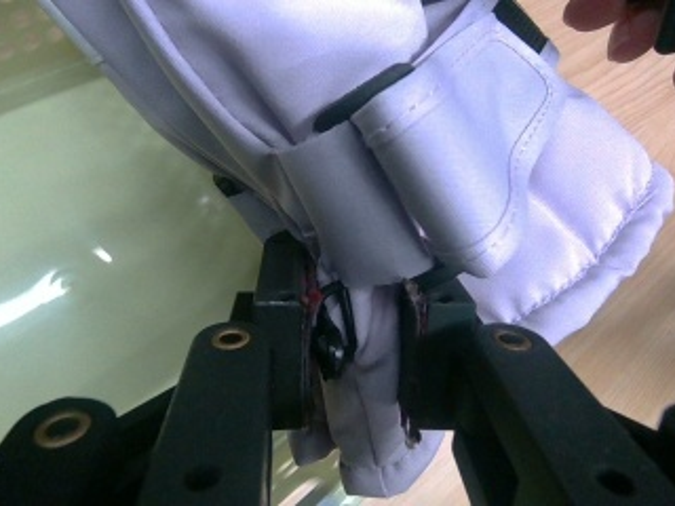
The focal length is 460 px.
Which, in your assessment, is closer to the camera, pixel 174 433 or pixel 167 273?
pixel 174 433

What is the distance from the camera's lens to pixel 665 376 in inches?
12.77

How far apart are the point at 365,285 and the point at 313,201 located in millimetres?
19

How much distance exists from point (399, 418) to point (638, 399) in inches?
11.48

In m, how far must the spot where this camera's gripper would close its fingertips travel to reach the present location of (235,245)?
0.160

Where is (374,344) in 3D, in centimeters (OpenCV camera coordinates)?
(0.7, 1.8, 9.0)

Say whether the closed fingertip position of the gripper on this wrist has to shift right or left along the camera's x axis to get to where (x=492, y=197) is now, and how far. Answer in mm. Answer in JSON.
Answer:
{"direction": "right", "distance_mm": 24}

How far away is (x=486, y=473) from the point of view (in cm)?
7.2

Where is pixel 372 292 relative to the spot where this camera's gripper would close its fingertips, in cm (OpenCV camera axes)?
(0.5, 0.1, -2.4)

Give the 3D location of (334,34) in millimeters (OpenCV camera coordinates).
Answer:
(-1, -34, 71)

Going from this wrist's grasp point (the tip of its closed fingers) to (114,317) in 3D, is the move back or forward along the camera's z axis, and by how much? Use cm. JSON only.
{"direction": "forward", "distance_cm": 11.4}

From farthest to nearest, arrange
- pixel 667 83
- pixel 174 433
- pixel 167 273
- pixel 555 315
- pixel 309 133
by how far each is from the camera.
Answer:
1. pixel 667 83
2. pixel 167 273
3. pixel 555 315
4. pixel 309 133
5. pixel 174 433

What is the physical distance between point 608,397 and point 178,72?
1.075 feet

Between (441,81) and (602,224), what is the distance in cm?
7.5

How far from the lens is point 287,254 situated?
0.300 ft

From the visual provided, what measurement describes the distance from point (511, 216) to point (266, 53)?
4.8cm

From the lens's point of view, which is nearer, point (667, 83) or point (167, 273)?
point (167, 273)

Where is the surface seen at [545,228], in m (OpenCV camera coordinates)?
(0.050, -0.006, 0.114)

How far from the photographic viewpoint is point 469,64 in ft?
0.274

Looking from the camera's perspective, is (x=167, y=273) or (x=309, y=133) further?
(x=167, y=273)

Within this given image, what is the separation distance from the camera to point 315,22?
7.1cm

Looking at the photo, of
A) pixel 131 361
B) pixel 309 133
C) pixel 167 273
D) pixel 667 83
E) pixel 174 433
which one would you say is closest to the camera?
pixel 174 433

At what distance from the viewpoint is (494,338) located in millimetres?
76

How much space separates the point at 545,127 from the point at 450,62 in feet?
0.080

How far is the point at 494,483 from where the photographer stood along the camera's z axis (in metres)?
0.069

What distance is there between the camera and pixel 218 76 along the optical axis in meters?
0.075

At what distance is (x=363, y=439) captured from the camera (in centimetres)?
9.3
